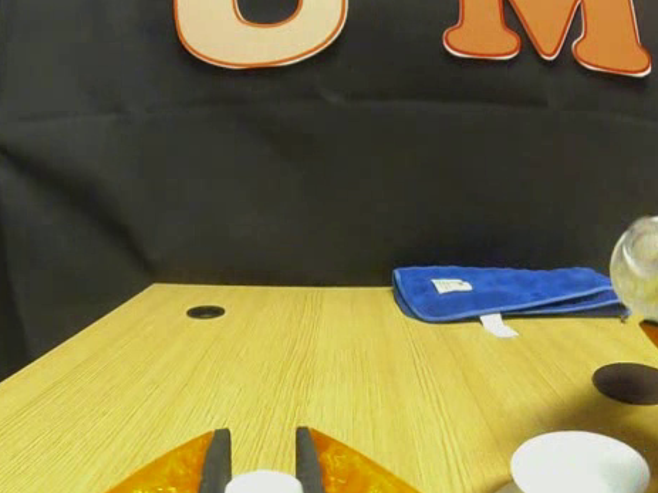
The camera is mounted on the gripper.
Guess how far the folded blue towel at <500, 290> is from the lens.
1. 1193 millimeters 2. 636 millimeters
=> 2
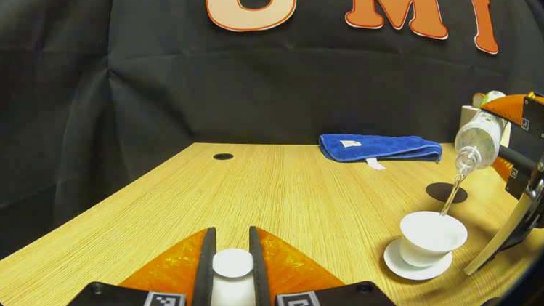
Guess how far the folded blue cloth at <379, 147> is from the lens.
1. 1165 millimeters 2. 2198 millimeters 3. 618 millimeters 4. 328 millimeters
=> 3
